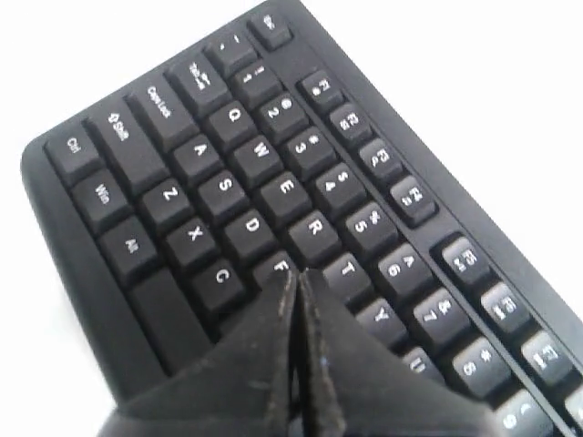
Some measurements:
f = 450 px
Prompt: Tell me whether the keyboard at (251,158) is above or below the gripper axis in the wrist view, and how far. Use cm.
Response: 2.8 cm up

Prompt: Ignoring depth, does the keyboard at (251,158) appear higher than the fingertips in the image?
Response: yes

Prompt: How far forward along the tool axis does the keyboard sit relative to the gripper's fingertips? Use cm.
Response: 6.6 cm

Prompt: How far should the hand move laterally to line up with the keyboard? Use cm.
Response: 1.6 cm left

